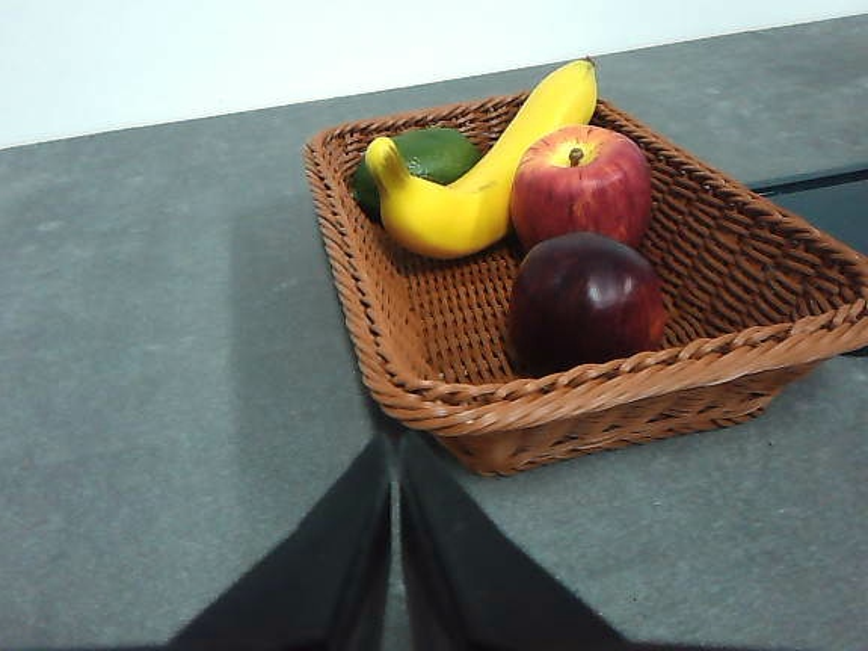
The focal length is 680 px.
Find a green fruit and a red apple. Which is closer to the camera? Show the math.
Green fruit: at (440, 156), depth ≈ 40.8 cm
Red apple: at (584, 174), depth ≈ 32.6 cm
Compare the depths: 32.6 < 40.8
Closer: red apple
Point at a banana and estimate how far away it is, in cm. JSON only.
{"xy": [456, 219], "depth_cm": 35.5}
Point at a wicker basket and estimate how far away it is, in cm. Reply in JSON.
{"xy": [766, 296], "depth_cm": 29.0}
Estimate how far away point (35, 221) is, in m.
0.520
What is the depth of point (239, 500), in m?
0.271
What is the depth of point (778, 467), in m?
0.260
